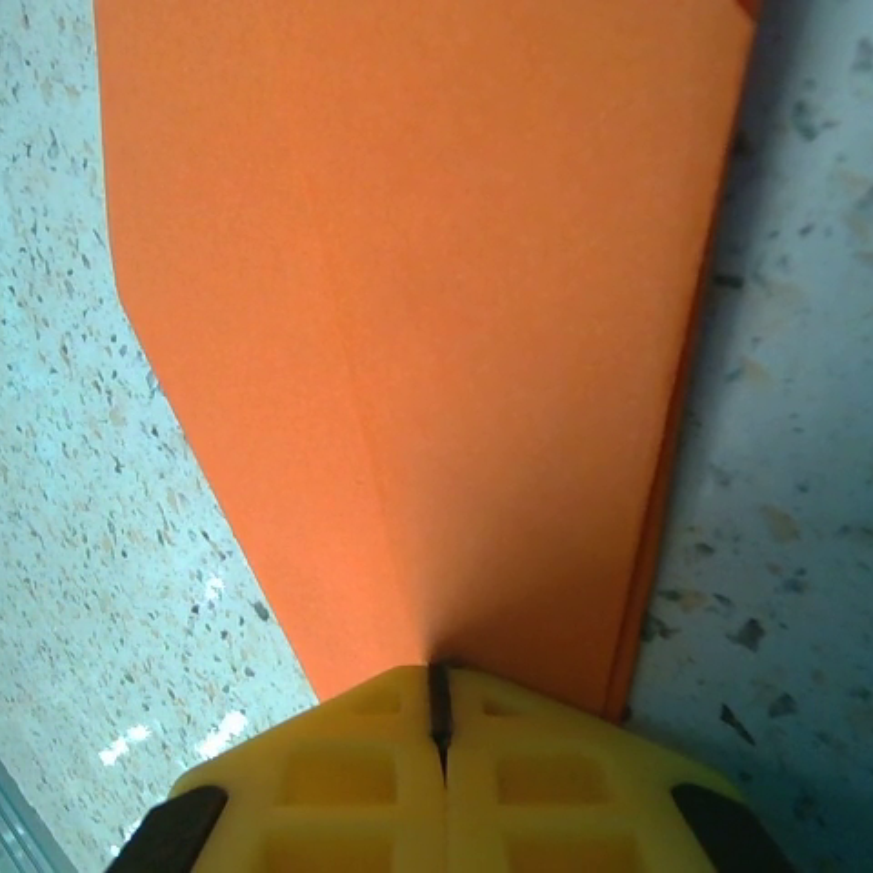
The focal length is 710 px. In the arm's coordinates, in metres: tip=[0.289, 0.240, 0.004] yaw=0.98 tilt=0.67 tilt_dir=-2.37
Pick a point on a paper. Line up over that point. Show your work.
Paper: pixel (419, 328)
Where the gripper would land: (455, 703)
Error right in the picture ≈ -0.002 m
Error up in the picture ≈ 0.049 m
Picture right, in the arm's axes = (cos(yaw), sin(yaw)) = (cos(0.98), sin(0.98)) = (0.557, 0.830)
Picture up, in the arm's axes = (-sin(yaw), cos(yaw)) = (-0.830, 0.557)
Move = error right × picture right + error up × picture up = -0.002 × (0.557, 0.830) + 0.049 × (-0.830, 0.557) = (-0.042, 0.026) m
New position = tip + move = (0.289, 0.240) + (-0.042, 0.026) = (0.247, 0.266) m
Distance to move = √((-0.042)² + 0.026²) = 0.049 m
Lined up before moving (within 0.02 m)? 0.049 ≥ 0.02, so no
